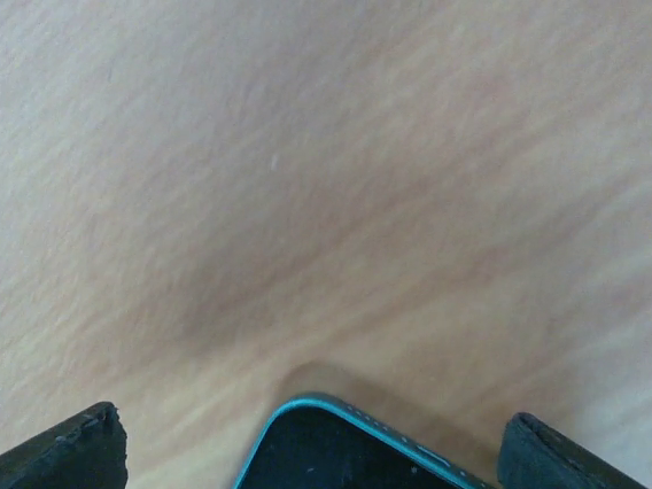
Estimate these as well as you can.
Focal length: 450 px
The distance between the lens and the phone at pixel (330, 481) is 10 cm.
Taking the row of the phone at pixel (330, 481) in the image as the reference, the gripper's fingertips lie above it.
